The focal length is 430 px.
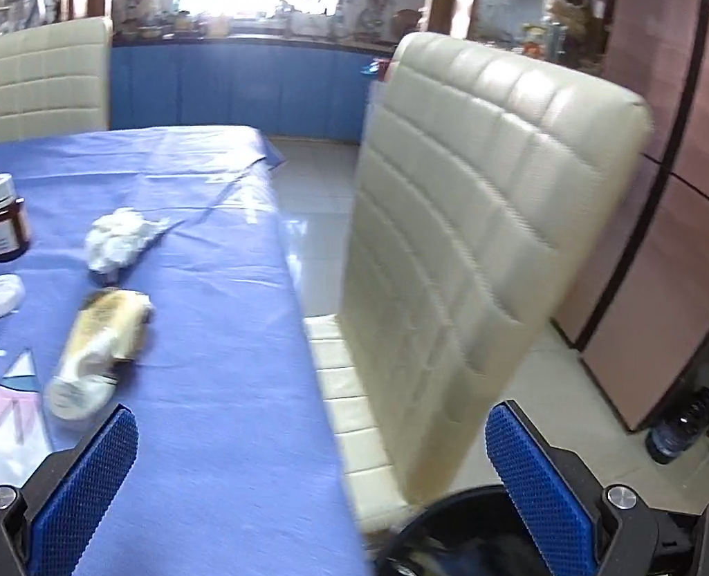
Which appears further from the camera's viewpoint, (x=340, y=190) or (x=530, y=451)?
(x=340, y=190)

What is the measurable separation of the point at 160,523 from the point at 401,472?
402 mm

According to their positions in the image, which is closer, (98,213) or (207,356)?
(207,356)

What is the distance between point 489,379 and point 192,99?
10.127 feet

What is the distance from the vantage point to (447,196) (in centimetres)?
42.7

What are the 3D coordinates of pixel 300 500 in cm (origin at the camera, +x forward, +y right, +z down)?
(18.2, -2.4, 10.0)

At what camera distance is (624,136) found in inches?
9.20

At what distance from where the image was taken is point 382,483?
1.717 ft

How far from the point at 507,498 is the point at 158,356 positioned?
260mm

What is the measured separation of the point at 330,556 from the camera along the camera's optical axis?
0.533 feet

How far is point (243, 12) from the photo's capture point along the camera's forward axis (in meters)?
2.798

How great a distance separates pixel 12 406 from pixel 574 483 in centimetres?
26.1

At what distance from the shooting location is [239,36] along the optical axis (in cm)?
266.7

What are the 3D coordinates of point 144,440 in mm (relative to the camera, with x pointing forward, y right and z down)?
(188, -105, 78)

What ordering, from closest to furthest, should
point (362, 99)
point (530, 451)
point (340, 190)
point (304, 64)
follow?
point (530, 451) → point (340, 190) → point (304, 64) → point (362, 99)

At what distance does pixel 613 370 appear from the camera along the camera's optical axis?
1.318 m

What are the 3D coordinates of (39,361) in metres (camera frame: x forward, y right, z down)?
(0.208, -0.192, 0.046)

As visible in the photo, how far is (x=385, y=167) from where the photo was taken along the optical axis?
547 millimetres

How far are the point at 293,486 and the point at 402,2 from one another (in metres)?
3.850

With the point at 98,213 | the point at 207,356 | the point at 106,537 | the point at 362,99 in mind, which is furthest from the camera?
the point at 362,99

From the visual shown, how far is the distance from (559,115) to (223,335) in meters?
0.286

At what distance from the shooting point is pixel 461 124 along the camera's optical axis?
405 millimetres

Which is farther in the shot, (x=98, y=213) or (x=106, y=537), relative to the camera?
(x=98, y=213)
